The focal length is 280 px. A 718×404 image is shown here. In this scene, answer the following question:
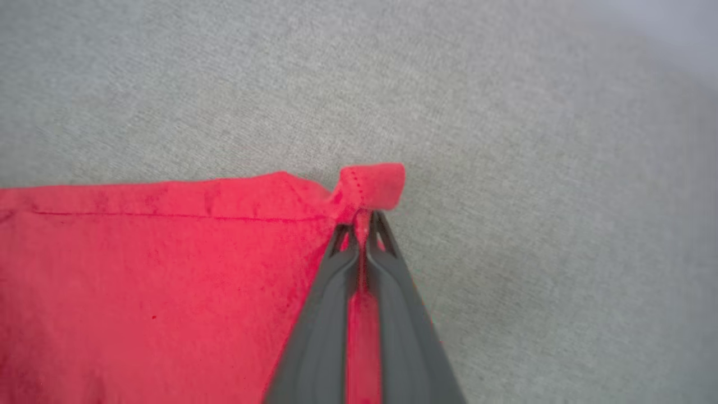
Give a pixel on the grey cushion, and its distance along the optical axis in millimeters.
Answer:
[504,111], 177 millimeters

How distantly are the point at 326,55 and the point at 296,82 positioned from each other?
0.026 metres

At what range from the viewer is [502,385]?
15.8cm

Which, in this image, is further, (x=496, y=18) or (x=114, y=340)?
(x=496, y=18)

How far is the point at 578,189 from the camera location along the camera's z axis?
0.176m

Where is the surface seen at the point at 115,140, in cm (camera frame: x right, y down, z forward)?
(-14.1, -3.5, 15.5)

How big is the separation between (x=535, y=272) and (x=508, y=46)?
15.3 centimetres

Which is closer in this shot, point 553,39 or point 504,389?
point 504,389

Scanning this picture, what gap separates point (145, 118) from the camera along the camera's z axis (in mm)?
157

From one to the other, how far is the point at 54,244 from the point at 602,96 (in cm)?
35.6

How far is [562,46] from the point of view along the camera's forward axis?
193 millimetres

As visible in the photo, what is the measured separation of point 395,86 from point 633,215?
185 mm

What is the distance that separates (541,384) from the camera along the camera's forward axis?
161mm

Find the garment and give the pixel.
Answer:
(156, 292)

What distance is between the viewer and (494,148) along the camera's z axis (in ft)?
0.565

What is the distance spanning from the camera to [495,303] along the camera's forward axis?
16.2 centimetres

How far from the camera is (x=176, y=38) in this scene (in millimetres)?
164

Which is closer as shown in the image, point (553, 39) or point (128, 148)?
point (128, 148)

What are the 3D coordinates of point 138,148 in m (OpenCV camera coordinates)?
(-0.127, -0.030, 0.155)
